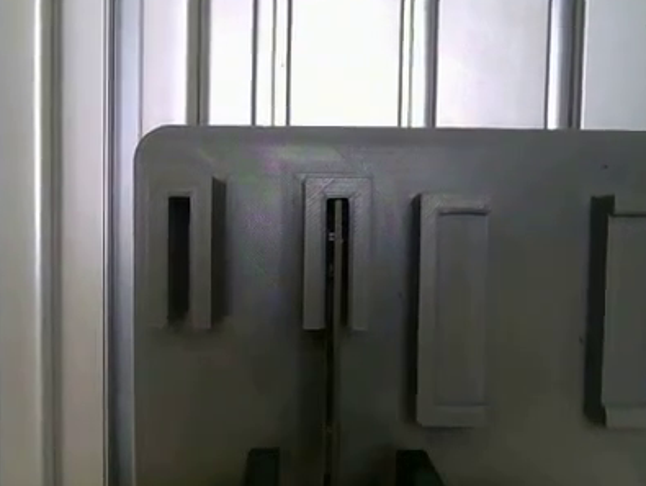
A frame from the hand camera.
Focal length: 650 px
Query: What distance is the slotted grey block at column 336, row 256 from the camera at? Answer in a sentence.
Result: The camera sees the slotted grey block at column 336, row 256 at a depth of 147 millimetres.
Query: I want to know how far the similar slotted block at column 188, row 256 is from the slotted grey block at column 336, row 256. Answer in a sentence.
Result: The Euclidean distance from the similar slotted block at column 188, row 256 to the slotted grey block at column 336, row 256 measures 34 millimetres.
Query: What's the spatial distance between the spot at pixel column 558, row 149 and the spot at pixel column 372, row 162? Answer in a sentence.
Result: The straight-line distance between the spot at pixel column 558, row 149 and the spot at pixel column 372, row 162 is 48 millimetres.
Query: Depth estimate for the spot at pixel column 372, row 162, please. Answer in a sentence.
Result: The spot at pixel column 372, row 162 sits 169 millimetres from the camera.
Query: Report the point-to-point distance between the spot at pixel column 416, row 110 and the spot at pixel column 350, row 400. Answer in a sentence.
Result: The spot at pixel column 350, row 400 lies at a distance from the spot at pixel column 416, row 110 of about 80 millimetres.
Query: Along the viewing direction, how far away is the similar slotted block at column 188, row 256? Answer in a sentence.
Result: The depth at the similar slotted block at column 188, row 256 is 148 millimetres.
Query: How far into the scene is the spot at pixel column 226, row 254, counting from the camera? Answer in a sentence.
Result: Along the camera's viewing axis, the spot at pixel column 226, row 254 is 167 millimetres out.
